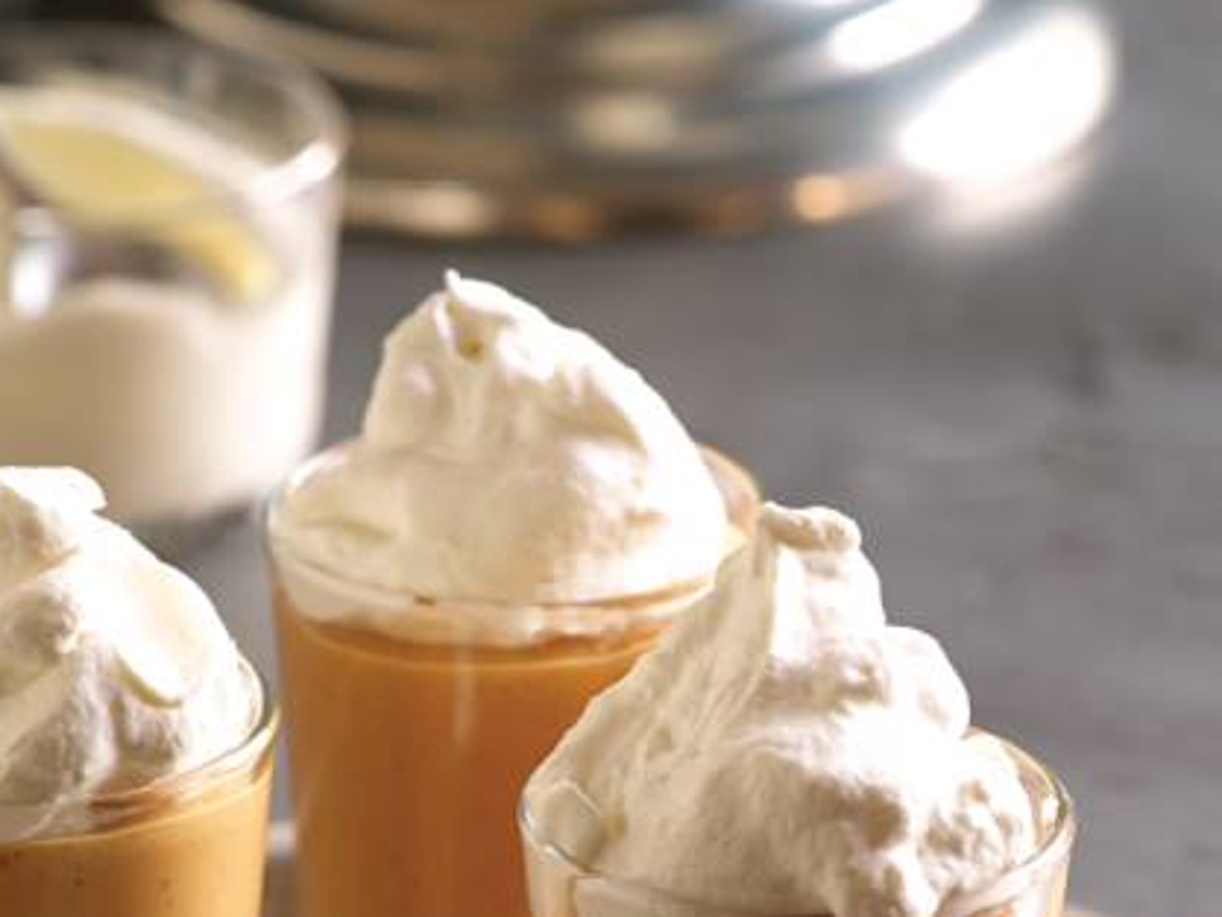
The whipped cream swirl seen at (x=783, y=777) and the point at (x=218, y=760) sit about 71 millimetres from each other.
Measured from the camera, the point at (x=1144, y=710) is 909 millimetres away.
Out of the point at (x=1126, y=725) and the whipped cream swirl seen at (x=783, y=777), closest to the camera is the whipped cream swirl seen at (x=783, y=777).
